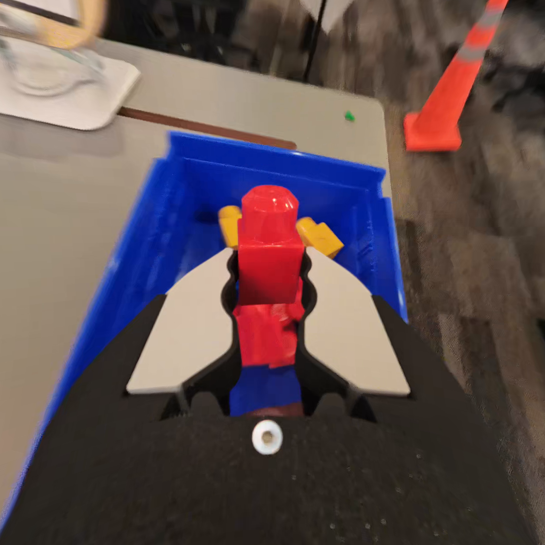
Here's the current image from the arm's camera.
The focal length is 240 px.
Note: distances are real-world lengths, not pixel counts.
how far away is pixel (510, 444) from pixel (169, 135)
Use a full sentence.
Measured in 3D, the distance from pixel (169, 135) to pixel (510, 444) is 1.451 metres.
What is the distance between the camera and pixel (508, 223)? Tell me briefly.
Pixel (508, 223) appears at a camera distance of 1.389 metres.
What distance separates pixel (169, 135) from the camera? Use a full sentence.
The estimated depth of pixel (169, 135) from the camera is 0.221 metres.
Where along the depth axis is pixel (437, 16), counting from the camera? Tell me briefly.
The camera's distance to pixel (437, 16) comes out to 2.361 metres.
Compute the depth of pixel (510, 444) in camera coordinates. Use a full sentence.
In this image, the depth of pixel (510, 444) is roughly 0.941 metres.
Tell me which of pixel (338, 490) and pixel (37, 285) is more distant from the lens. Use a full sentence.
Given pixel (338, 490) and pixel (37, 285), the farther one from the lens is pixel (37, 285).
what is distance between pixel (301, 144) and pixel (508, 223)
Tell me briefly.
The 3D distance between pixel (301, 144) and pixel (508, 223) comes to 1.635 metres.
